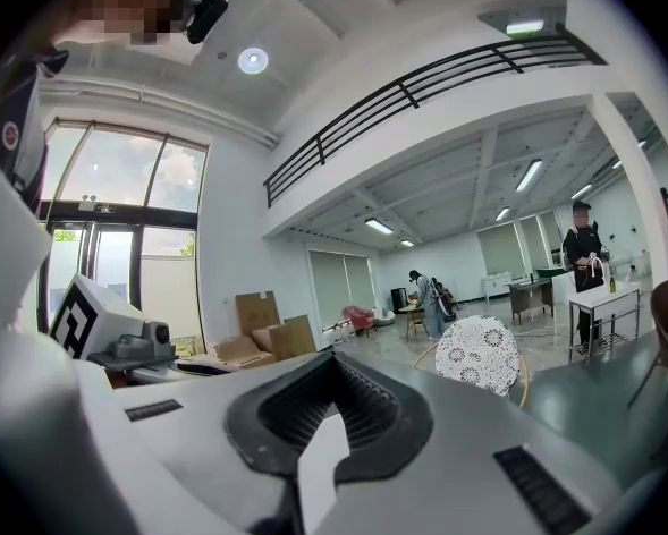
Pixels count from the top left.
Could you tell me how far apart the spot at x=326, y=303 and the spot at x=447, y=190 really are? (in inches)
From the spot at x=326, y=303 to the spot at x=447, y=190 it is 143in.
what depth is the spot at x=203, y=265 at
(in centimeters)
The spot at x=203, y=265 lies at roughly 221cm from the camera.
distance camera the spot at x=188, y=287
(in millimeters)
The spot at x=188, y=287 is at a depth of 2160mm.
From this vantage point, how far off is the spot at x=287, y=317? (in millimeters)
The spot at x=287, y=317 sits 3174mm from the camera.
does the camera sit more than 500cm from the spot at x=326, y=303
No.
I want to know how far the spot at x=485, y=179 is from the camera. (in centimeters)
In this image, the depth of the spot at x=485, y=179 is roughly 218cm.
